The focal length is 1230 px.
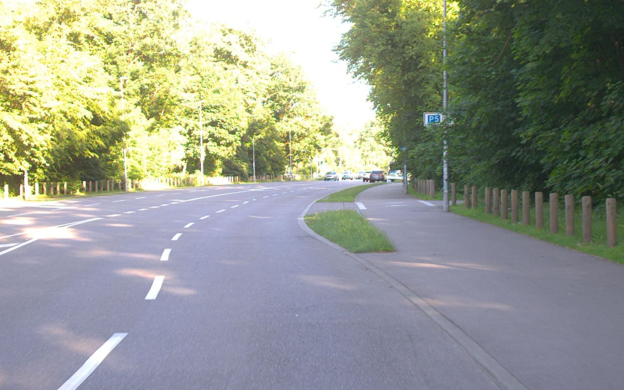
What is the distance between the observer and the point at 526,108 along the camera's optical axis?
34702 millimetres

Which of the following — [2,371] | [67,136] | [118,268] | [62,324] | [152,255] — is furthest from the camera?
[67,136]

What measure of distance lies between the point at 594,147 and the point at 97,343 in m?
21.1

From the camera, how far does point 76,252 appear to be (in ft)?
69.3

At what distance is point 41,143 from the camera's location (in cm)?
6559

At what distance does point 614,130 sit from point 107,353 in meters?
19.4

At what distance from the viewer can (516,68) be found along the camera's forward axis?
35411 millimetres

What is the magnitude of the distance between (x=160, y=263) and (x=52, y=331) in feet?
25.0

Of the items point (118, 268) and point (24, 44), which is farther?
point (24, 44)

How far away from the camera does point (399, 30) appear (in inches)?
2384

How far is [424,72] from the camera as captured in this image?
60662mm

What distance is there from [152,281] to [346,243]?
8440 mm

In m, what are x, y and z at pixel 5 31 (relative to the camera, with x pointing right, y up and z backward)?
(-15.51, 8.22, -61.90)

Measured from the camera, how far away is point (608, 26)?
2631cm

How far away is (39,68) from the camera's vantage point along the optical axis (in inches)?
2528

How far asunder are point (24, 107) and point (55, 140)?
2595 mm

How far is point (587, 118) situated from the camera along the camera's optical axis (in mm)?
29487

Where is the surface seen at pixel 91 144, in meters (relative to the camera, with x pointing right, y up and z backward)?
(-13.46, 3.06, -74.66)

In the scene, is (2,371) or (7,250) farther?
(7,250)

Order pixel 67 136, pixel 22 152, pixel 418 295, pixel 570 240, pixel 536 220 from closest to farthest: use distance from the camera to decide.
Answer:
pixel 418 295 → pixel 570 240 → pixel 536 220 → pixel 22 152 → pixel 67 136

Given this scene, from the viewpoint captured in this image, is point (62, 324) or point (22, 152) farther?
point (22, 152)

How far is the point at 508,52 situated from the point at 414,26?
2419 centimetres

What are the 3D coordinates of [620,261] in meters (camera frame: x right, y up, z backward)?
(4.48, -0.97, -17.86)
